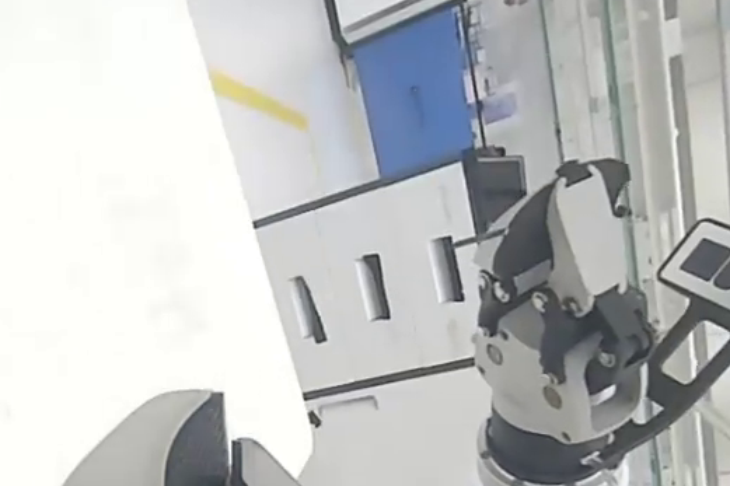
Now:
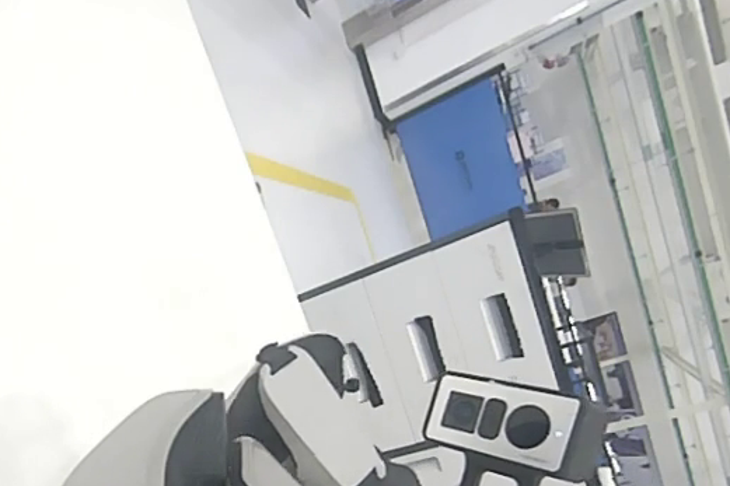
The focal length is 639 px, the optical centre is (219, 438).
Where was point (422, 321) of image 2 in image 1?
[370, 259]
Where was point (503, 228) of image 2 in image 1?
[455, 170]
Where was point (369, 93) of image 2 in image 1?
[328, 11]
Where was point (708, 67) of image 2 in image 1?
[659, 22]
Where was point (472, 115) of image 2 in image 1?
[429, 47]
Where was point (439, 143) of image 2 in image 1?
[394, 74]
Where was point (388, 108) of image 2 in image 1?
[347, 30]
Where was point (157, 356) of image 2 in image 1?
[112, 275]
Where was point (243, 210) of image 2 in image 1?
[202, 125]
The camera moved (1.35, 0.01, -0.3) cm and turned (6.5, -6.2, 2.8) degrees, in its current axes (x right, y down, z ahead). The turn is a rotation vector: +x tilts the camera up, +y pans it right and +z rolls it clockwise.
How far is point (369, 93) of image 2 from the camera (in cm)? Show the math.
In image 1: (328, 11)
Lens distortion: small
Corrected for the turn = (328, 11) rotated by (-6.5, 6.2, -2.8) degrees = (372, 95)
Shift in x = 372 − 369 = 3 px, too small to triangulate
Estimated depth ≈ 377.2 cm
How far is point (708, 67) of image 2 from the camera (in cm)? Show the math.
In image 1: (659, 22)
Lens distortion: too large to triangulate
Estimated depth ≈ 338.7 cm
